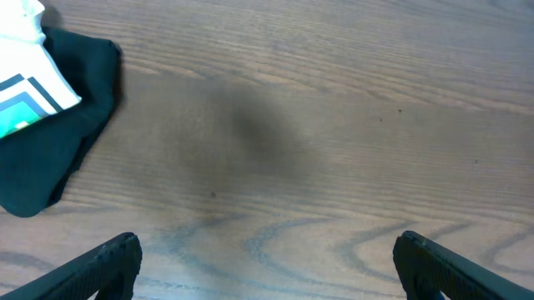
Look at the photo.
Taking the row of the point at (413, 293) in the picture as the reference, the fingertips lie above it.
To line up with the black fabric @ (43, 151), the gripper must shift left.
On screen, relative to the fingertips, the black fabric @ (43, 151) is higher.
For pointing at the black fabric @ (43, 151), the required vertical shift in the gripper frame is down.
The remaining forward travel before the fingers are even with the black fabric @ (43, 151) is 0.170 m.
